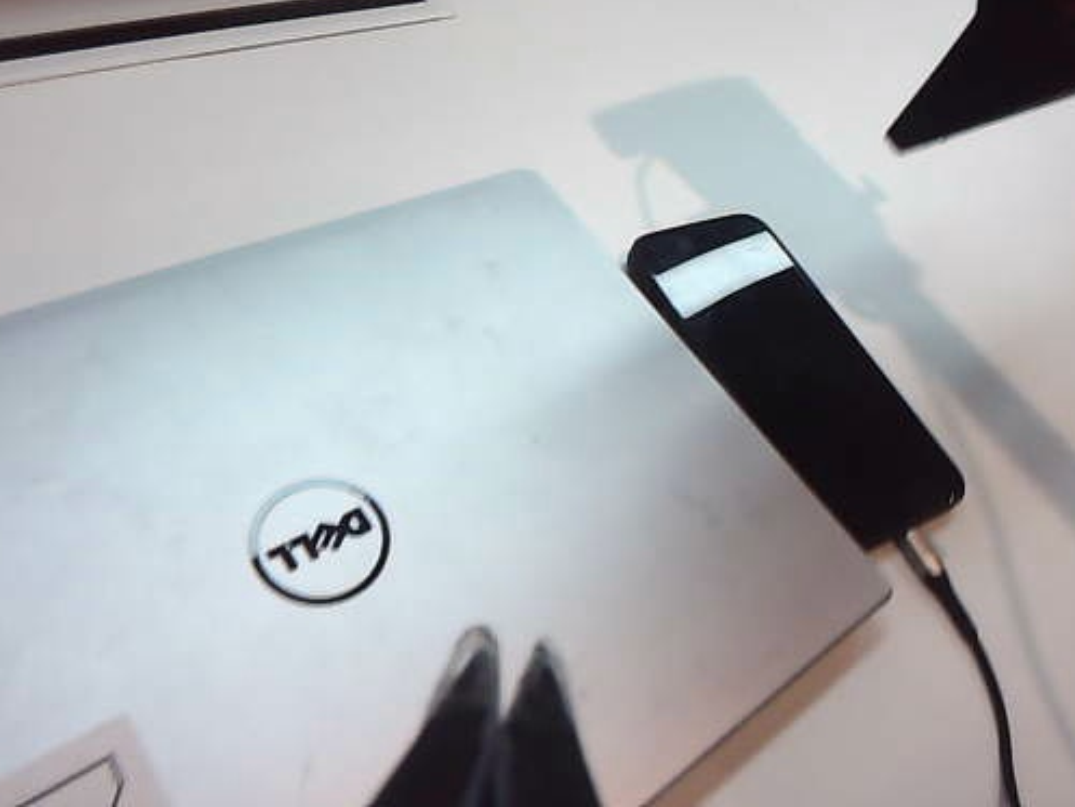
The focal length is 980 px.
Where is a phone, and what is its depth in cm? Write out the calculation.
Pixel: (723, 278)
Edges: (677, 228), (927, 519)
Size in pixels = sqrt((927 - 677)^2 + (519 - 228)^2) = 384 px
Physical size ≈ 16.1 cm
Distance = focal length * physical size / size in pixels = 980 * 16.1 / 384 = 41.1 cm
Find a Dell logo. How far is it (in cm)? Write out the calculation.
Pixel: (319, 535)
Edges: (249, 540), (388, 540)
Size in pixels = 388 - 249 = 139 px
Physical size ≈ 3.9 cm
Distance = focal length * physical size / size in pixels = 980 * 3.9 / 139 = 27.5 cm
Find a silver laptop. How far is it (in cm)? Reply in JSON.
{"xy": [219, 494], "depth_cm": 29.1}
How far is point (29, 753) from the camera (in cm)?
23.5
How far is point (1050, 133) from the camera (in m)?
0.642
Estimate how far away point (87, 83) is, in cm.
40.6
